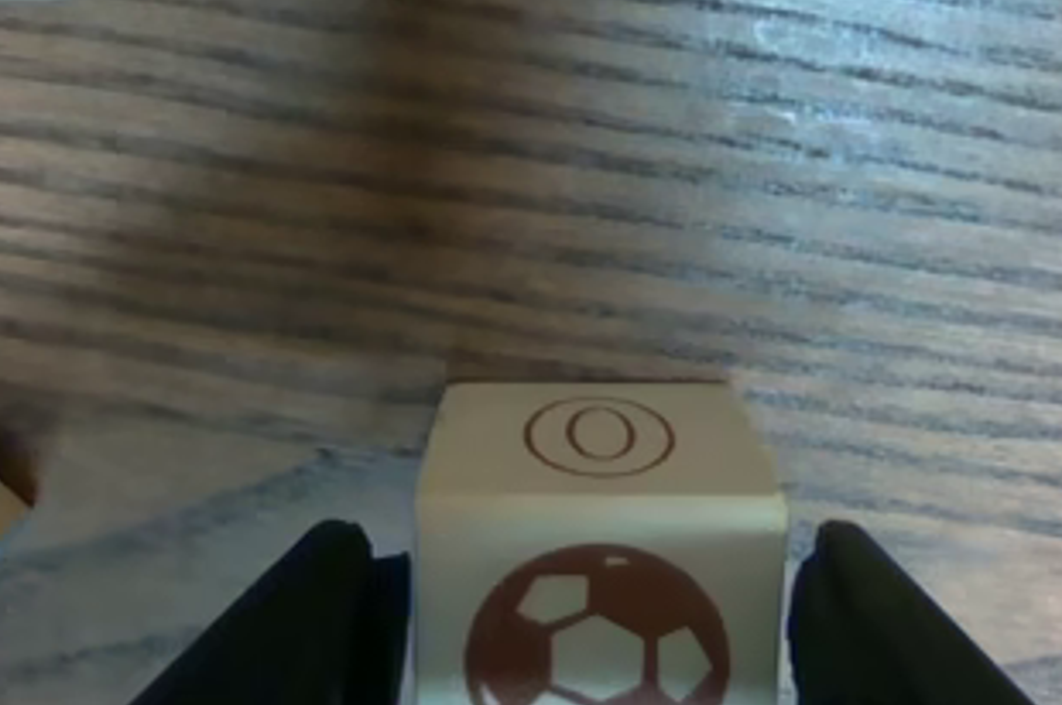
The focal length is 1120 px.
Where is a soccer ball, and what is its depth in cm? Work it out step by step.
Position in the image: (601, 665)
Endpoints: (467, 662), (727, 662)
Span in pixels = 727 - 467 = 260 px
Real span ≈ 2.1 cm
Depth = focal length * real span / span in pixels = 1120 * 2.1 / 260 = 9.0 cm
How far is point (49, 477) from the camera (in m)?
0.12
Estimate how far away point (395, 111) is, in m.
0.11
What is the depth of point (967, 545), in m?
0.12
